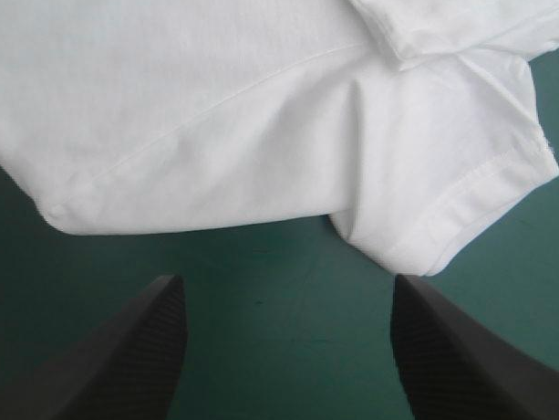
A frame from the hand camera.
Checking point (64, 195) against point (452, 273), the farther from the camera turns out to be point (452, 273).
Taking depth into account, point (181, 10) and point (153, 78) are 1.4 inches apart.
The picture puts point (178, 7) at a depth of 8.1 inches.
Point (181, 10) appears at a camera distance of 8.1 inches.
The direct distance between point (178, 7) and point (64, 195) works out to 3.9 inches.
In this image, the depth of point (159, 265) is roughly 8.4 inches.
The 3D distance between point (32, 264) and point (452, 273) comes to 7.9 inches.
